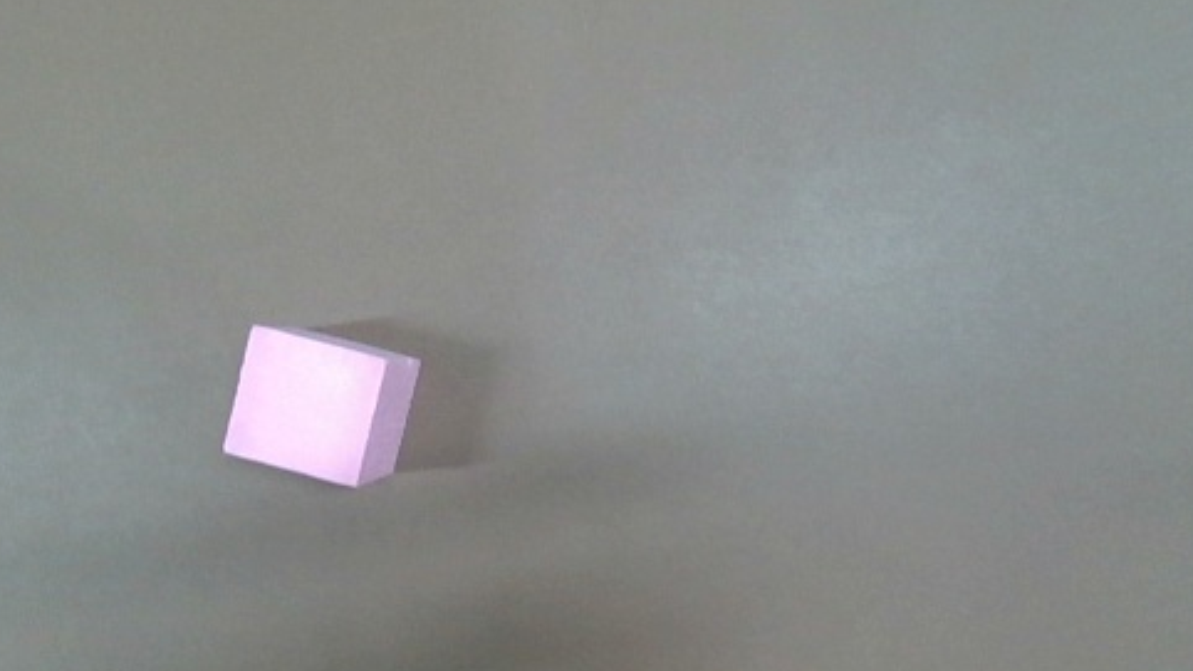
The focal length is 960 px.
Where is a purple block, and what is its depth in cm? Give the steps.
Location: (323, 402)
Endpoints: (304, 475), (337, 340)
Span in pixels = sqrt((337 - 304)^2 + (475 - 340)^2) = 139 px
True span: about 6.1 cm
Distance from the camera = focal length * true span / span in pixels = 960 * 6.1 / 139 = 42.1 cm
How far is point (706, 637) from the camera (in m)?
0.483
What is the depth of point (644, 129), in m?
0.462
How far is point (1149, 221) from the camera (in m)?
0.455
